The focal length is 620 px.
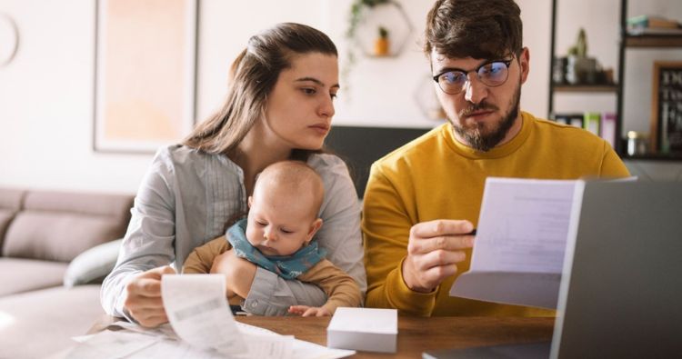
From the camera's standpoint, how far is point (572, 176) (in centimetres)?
151

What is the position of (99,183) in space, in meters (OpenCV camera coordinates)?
(-1.61, 0.02, 4.14)

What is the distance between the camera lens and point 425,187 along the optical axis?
1.53 meters

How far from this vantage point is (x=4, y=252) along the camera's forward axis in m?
3.78

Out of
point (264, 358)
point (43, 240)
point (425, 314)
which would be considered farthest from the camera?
point (43, 240)

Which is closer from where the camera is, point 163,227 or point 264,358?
point 264,358

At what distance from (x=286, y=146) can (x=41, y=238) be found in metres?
2.75

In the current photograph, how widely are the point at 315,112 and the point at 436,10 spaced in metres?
0.40

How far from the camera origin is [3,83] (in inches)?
170

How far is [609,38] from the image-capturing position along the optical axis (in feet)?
10.6

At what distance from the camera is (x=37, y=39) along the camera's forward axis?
13.9ft

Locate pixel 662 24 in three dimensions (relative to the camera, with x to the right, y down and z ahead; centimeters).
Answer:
(150, -73, 290)

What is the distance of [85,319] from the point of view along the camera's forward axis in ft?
8.00

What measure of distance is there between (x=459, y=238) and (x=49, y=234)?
3.30 metres

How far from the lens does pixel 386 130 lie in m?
2.86

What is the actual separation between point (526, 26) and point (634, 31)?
581 mm

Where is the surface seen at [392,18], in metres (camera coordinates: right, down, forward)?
(0.29, -0.90, 3.48)

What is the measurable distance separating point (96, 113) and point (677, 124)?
3.42 m

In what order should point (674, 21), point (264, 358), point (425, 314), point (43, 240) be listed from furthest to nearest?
point (43, 240) → point (674, 21) → point (425, 314) → point (264, 358)

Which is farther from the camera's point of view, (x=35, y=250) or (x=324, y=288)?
(x=35, y=250)

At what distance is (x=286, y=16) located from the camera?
3705 mm

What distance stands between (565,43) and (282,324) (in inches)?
108
